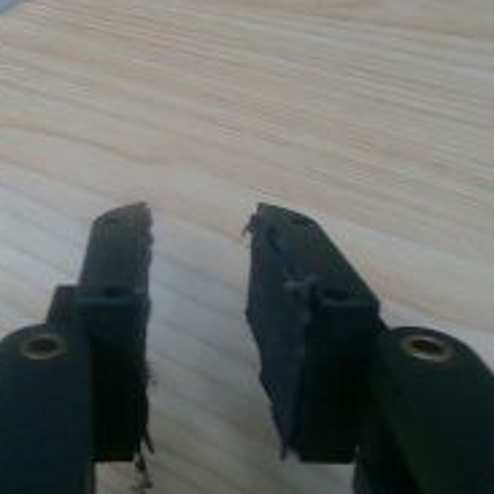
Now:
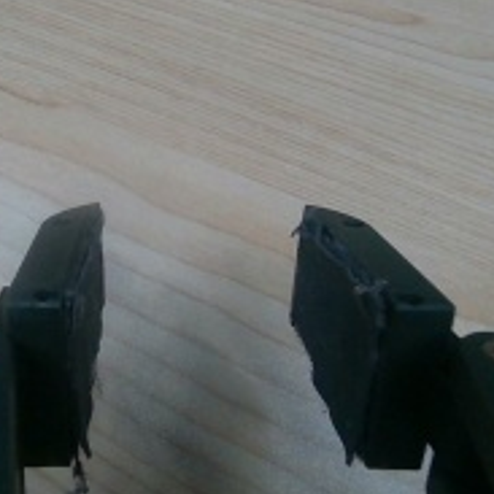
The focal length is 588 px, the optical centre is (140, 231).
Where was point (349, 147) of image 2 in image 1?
[457, 181]
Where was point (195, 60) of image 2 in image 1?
[291, 102]
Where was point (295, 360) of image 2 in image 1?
hidden
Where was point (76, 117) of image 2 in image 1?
[183, 172]
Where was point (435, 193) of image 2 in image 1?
out of view
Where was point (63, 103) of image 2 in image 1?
[168, 160]
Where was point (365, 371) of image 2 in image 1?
on the gripper
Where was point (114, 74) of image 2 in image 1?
[213, 124]
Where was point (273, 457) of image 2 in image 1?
out of view
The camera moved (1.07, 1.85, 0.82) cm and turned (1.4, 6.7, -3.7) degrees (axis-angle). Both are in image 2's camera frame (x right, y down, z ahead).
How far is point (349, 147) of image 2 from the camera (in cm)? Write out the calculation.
Same point in image 1: (457, 181)
Lens distortion: small
Without the rotation = (457, 181) rotated by (-1.4, -6.7, 3.7) degrees = (375, 215)
Shift in y = 215 - 147 = 68 px
Pixels from centre = 215 - 231 = -16 px
Depth = (focal length * move down - pixels from centre * move ahead) / shift = (588 * 1.85 - (-16) * 0.82) / 68 = (1087.8 - (-13.12)) / 68 = 1100.92 / 68 = 16.2 cm
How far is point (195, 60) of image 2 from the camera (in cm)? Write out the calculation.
Same point in image 1: (291, 102)
Lens distortion: small
Without the rotation = (291, 102) rotated by (-1.4, -6.7, 3.7) degrees = (226, 127)
Shift in y = 127 - 60 = 67 px
Pixels from centre = 127 - 231 = -104 px
Depth = (focal length * move down - pixels from centre * move ahead) / shift = (588 * 1.85 - (-104) * 0.82) / 67 = (1087.8 - (-85.28)) / 67 = 1173.08 / 67 = 17.5 cm
